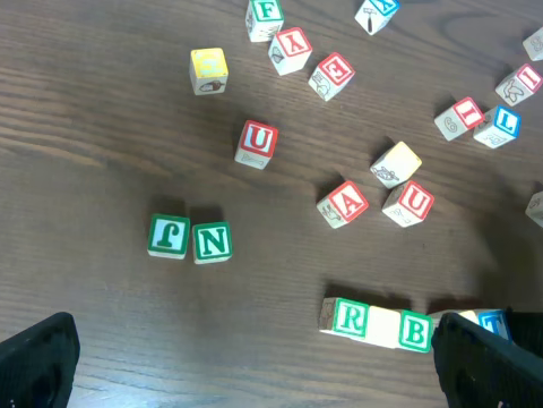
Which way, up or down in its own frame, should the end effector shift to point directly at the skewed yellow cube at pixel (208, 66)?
up
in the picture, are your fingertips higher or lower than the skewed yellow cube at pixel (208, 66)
lower
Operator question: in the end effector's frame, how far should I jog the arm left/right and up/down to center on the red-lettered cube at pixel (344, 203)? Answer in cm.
right: 8.3 / down: 7.3
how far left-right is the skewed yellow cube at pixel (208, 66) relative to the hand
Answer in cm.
left: 4.0
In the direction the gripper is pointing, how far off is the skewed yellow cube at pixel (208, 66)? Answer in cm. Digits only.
28.9
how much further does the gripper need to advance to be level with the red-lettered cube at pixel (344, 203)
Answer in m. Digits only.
0.227
